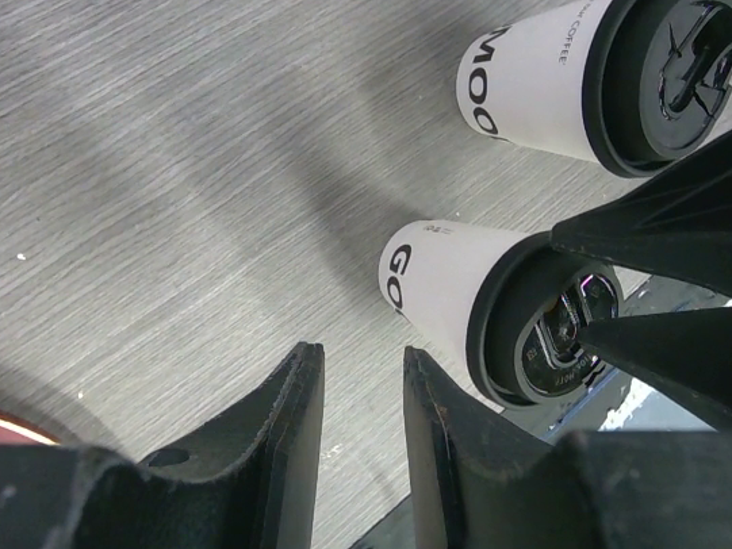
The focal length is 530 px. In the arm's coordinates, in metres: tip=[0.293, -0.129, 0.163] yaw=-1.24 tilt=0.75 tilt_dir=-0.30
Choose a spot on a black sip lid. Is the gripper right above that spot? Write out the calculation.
Black sip lid: pixel (667, 41)
Going straight down, the gripper lands at: (223, 251)
Gap right in the picture ≈ 0.158 m
Gap up in the picture ≈ 0.096 m
Picture right, in the arm's axes = (cos(yaw), sin(yaw)) = (cos(-1.24), sin(-1.24)) = (0.325, -0.946)
Picture up, in the arm's axes = (-sin(yaw), cos(yaw)) = (0.946, 0.325)
Move = gap right × picture right + gap up × picture up = 0.158 × (0.325, -0.946) + 0.096 × (0.946, 0.325) = (0.142, -0.118) m
Target = tip + move = (0.293, -0.129) + (0.142, -0.118) = (0.435, -0.247) m
Length of the move = √(0.142² + (-0.118)²) = 0.185 m
Lined up (within 0.02 m)? 0.185 ≥ 0.02, so no
